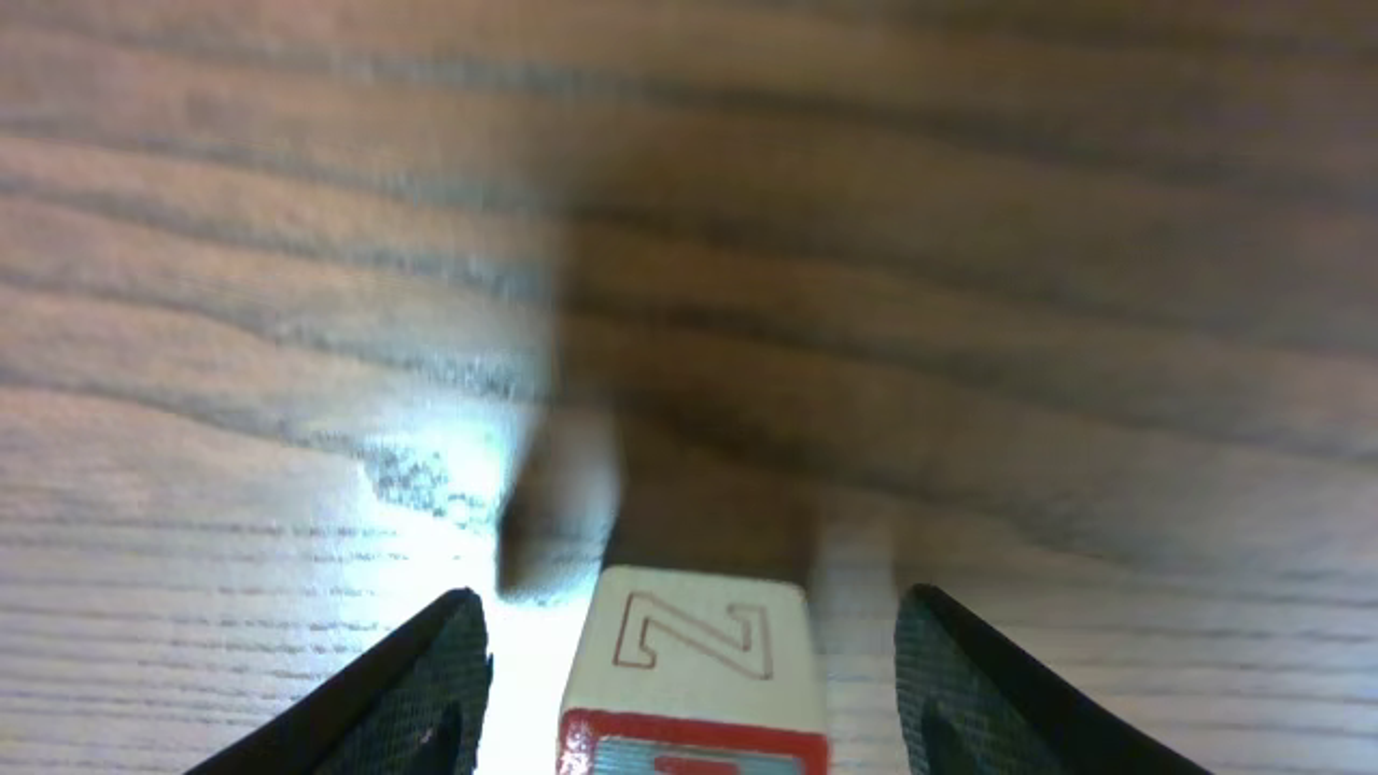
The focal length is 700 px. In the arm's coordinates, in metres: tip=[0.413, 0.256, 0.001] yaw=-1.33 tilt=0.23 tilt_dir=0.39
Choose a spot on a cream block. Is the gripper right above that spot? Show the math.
Cream block: pixel (694, 668)
Where the gripper would land: (681, 641)
Error right in the image ≈ 0.002 m
Error up in the image ≈ 0.004 m
Image right, in the arm's axes = (cos(yaw), sin(yaw)) = (cos(-1.33), sin(-1.33)) = (0.238, -0.971)
Image up, in the arm's axes = (-sin(yaw), cos(yaw)) = (0.971, 0.238)
Move = error right × image right + error up × image up = 0.002 × (0.238, -0.971) + 0.004 × (0.971, 0.238) = (0.004, -0.001) m
Target = tip + move = (0.413, 0.256) + (0.004, -0.001) = (0.417, 0.255) m
Length of the move = √(0.004² + (-0.001)²) = 0.004 m
Lined up (within 0.02 m)? 0.004 < 0.02, so yes
